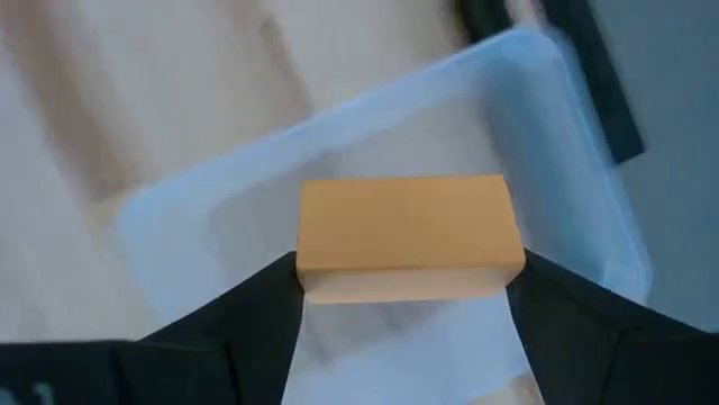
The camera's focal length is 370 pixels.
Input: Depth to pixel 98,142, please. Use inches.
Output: About 7.4 inches.
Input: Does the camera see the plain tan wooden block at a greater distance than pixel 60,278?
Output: No.
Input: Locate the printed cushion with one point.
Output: Not in frame.
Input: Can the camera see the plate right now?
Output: No.
